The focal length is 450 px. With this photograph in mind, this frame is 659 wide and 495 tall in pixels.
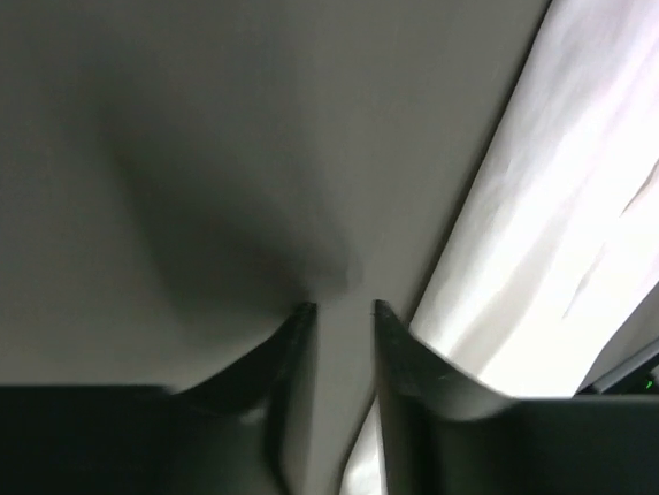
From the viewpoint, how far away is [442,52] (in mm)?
123

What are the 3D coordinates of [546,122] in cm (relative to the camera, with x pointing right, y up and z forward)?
(7.4, 4.2, 15.0)

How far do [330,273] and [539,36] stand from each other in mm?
99

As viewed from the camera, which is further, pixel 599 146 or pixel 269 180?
pixel 599 146

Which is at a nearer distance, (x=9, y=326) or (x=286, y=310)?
(x=9, y=326)

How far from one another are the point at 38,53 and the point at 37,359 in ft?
0.239

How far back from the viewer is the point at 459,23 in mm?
121

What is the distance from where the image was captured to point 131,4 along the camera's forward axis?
0.271 ft

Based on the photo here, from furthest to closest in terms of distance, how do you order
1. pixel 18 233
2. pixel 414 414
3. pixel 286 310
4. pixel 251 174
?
1. pixel 286 310
2. pixel 251 174
3. pixel 18 233
4. pixel 414 414

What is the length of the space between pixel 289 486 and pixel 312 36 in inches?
3.78

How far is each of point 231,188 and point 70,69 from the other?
4.2 centimetres

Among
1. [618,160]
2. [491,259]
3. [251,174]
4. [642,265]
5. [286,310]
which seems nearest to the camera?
[251,174]

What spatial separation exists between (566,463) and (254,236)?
4.07 inches

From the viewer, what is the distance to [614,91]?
0.523 ft

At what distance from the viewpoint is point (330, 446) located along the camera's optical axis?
21.8 cm

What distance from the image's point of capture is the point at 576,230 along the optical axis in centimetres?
21.1

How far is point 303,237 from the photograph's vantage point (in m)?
0.134

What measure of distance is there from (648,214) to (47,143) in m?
0.294

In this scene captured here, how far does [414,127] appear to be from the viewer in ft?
0.437

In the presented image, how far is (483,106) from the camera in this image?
144mm

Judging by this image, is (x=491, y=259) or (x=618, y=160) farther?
(x=618, y=160)

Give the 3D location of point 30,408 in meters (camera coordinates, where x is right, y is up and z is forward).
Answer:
(-0.023, -0.012, 0.034)

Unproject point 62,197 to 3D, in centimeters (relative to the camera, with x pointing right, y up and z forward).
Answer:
(-5.6, 1.0, 9.4)
